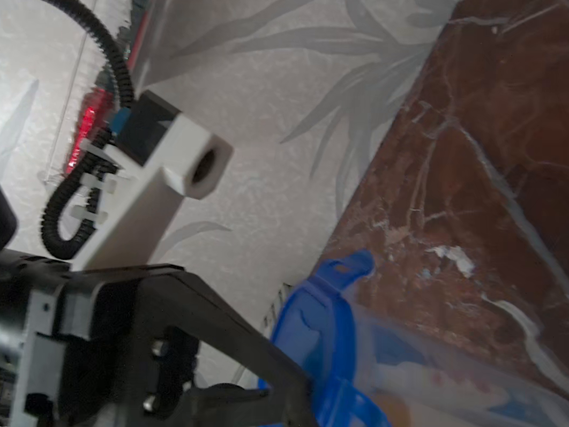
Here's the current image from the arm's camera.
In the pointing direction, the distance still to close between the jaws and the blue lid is 61 mm.
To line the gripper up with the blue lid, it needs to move 33 mm to the right.
